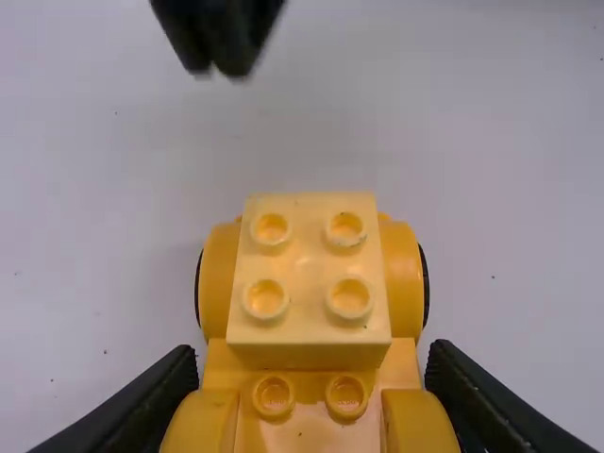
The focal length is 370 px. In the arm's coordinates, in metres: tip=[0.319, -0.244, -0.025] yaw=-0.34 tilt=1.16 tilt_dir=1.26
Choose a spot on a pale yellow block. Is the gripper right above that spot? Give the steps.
Pale yellow block: at (310, 269)
Going straight down, the gripper lands at: (312, 363)
Error right in the image ≈ 0.001 m
Error up in the image ≈ 0.011 m
Image right, in the arm's axes = (cos(yaw), sin(yaw)) = (cos(-0.34), sin(-0.34)) = (0.943, -0.333)
Image up, in the arm's axes = (-sin(yaw), cos(yaw)) = (0.333, 0.943)
Move = error right × image right + error up × image up = 0.001 × (0.943, -0.333) + 0.011 × (0.333, 0.943) = (0.005, 0.010) m
New position = tip + move = (0.319, -0.244) + (0.005, 0.010) = (0.324, -0.234) m
Distance to move = √(0.005² + 0.010²) = 0.011 m
Lined up (within 0.02 m)? 0.011 < 0.02, so yes
